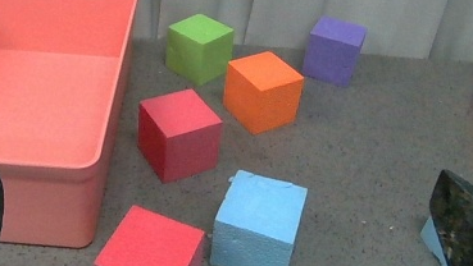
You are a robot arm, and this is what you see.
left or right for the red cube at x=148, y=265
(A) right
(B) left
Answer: (B)
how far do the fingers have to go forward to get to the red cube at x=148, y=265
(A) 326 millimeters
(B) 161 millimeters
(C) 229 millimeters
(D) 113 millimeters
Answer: (B)
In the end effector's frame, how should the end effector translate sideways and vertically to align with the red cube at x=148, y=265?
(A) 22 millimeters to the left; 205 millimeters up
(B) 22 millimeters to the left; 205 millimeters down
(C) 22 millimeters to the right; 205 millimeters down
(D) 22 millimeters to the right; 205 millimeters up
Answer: (B)
